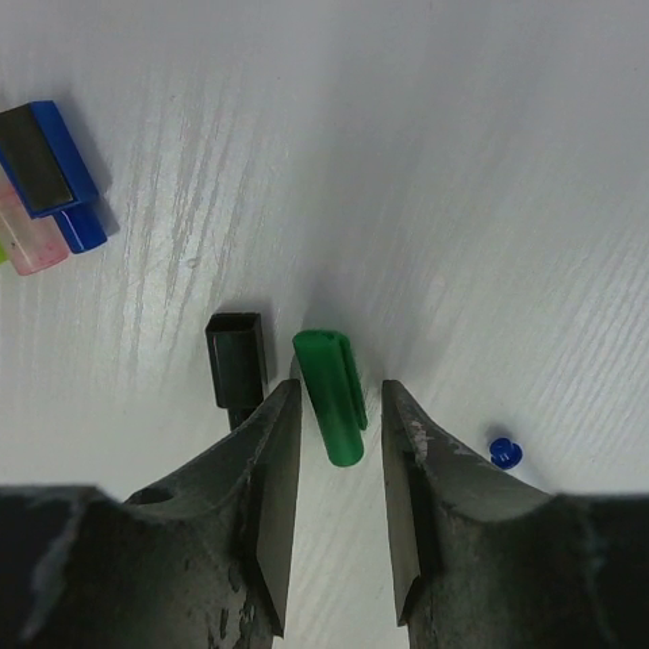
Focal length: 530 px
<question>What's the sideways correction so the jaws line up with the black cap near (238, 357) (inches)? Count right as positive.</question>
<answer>-1.0</answer>
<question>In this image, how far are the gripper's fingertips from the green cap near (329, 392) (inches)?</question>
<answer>0.3</answer>
